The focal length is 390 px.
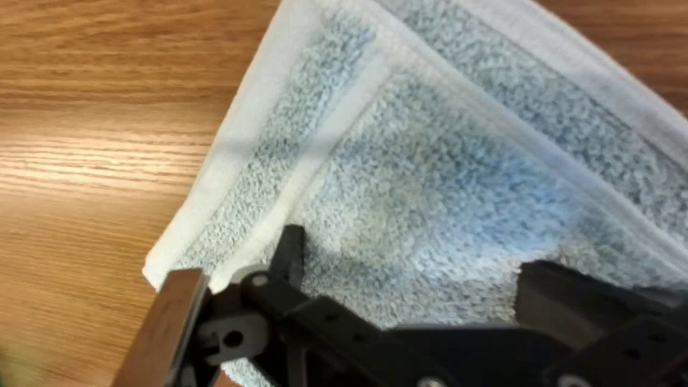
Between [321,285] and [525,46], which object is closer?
[525,46]

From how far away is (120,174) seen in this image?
191 millimetres

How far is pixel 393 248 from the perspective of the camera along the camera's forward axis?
0.140m

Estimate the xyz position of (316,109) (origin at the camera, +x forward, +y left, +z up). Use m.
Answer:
(0.138, 0.010, 0.030)

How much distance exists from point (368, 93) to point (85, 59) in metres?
0.131

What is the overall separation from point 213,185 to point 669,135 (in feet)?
0.515

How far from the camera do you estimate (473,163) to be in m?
0.123

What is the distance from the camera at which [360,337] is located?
0.273ft

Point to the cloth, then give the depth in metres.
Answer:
[419,203], 0.133 metres

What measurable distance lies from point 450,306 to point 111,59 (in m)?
0.170

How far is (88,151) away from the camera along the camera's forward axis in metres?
0.193

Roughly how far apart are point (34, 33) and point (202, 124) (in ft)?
0.304

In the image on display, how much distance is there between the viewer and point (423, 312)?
0.145 m

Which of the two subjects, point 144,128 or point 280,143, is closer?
point 280,143

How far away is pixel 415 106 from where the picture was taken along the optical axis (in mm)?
125

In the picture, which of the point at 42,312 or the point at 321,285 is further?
the point at 42,312

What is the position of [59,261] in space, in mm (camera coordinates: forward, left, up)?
(235, 170, -40)

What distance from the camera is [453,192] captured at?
0.128 m
